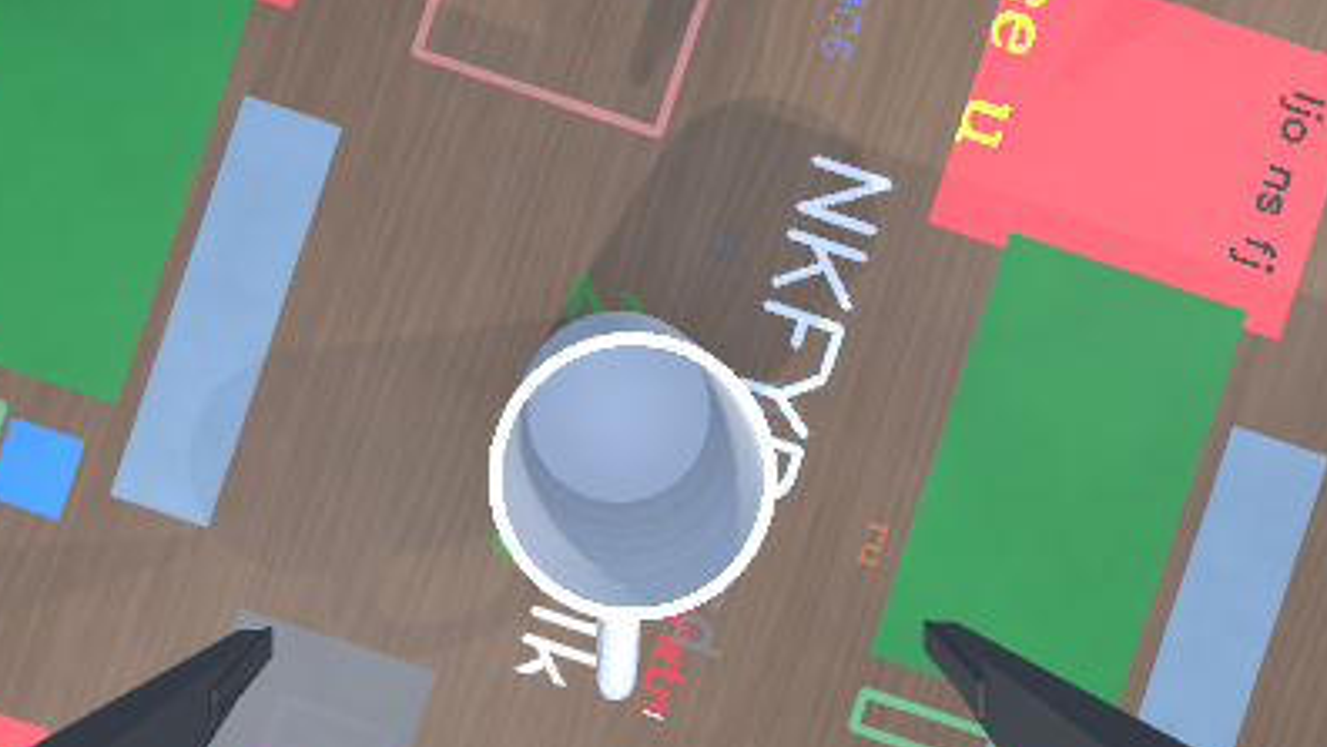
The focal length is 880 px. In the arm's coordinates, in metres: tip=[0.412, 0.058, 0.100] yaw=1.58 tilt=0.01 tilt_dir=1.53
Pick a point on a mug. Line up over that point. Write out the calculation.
Mug: pixel (631, 477)
Going straight down, the gripper lands at: (591, 441)
Error right in the picture ≈ 0.014 m
Error up in the picture ≈ -0.013 m
Picture right, in the arm's axes = (cos(yaw), sin(yaw)) = (cos(1.58), sin(1.58)) = (-0.009, 1.000)
Picture up, in the arm's axes = (-sin(yaw), cos(yaw)) = (-1.000, -0.009)
Move = error right × picture right + error up × picture up = 0.014 × (-0.009, 1.000) + (-0.013) × (-1.000, -0.009) = (0.013, 0.014) m
Target = tip + move = (0.412, 0.058) + (0.013, 0.014) = (0.425, 0.072) m
Distance to move = √(0.013² + 0.014²) = 0.019 m
Lined up before the move (within 0.02 m)? 0.019 < 0.02, so yes
